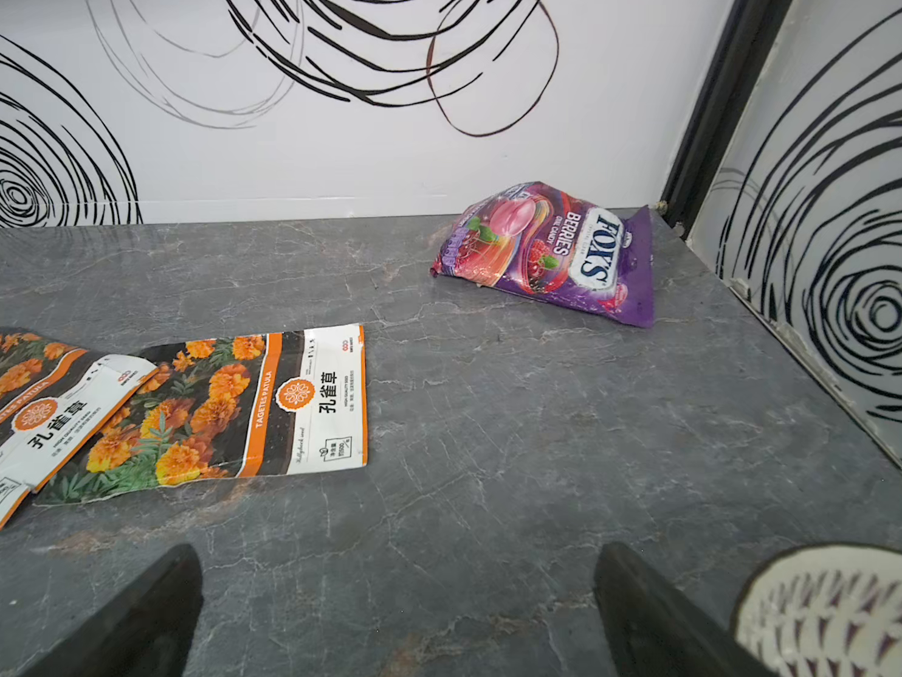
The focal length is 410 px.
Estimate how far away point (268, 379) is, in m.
0.272
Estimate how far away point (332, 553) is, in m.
0.193
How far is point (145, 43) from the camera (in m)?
0.396
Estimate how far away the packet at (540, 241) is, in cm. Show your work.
Real span ≈ 15.7 cm
Edges: (457, 221), (651, 269)
Apparent span = √((651 − 457)² + (269 − 221)²) = 200 px
Depth = focal length × real span / apparent span = 410 × 15.7 / 200 = 32.2 cm
